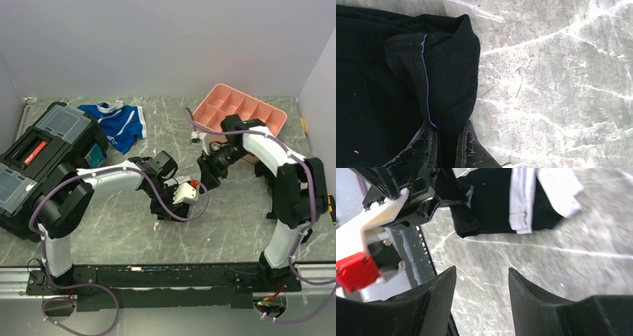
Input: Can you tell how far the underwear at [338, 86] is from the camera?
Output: 5.0 inches or so.
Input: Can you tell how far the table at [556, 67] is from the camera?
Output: 6.9 inches or so.
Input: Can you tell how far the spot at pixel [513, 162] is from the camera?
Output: 7.2 inches or so.
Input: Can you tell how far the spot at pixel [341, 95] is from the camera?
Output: 5.1 inches or so.
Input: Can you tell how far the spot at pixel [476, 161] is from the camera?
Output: 3.4 inches or so.
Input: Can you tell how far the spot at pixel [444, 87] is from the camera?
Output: 4.5 inches or so.
